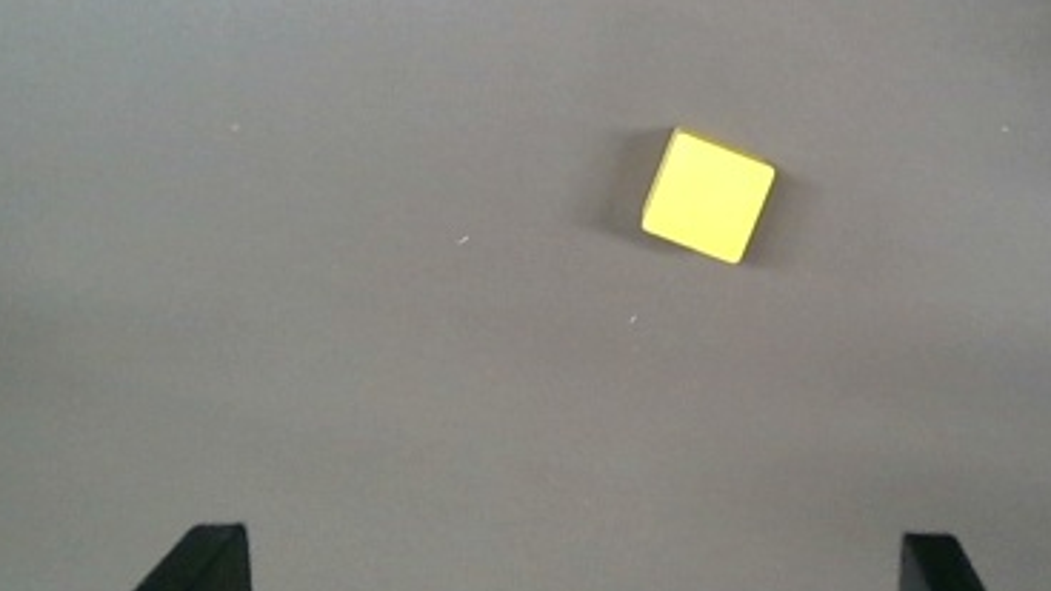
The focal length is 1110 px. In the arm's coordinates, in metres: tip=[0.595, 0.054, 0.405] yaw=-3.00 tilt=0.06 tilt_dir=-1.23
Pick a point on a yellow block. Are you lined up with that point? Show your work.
Yellow block: at (703, 204)
Going straight down, the gripper lands at: (639, 225)
Error right in the picture ≈ 0.031 m
Error up in the picture ≈ 0.015 m
Picture right, in the arm's axes = (cos(yaw), sin(yaw)) = (cos(-3.00), sin(-3.00)) = (-0.990, -0.141)
Picture up, in the arm's axes = (-sin(yaw), cos(yaw)) = (0.141, -0.990)
Move = error right × picture right + error up × picture up = 0.031 × (-0.990, -0.141) + 0.015 × (0.141, -0.990) = (-0.029, -0.019) m
Target = tip + move = (0.595, 0.054) + (-0.029, -0.019) = (0.566, 0.035) m
Length of the move = √((-0.029)² + (-0.019)²) = 0.035 m
Lined up (within 0.02 m)? 0.035 ≥ 0.02, so no
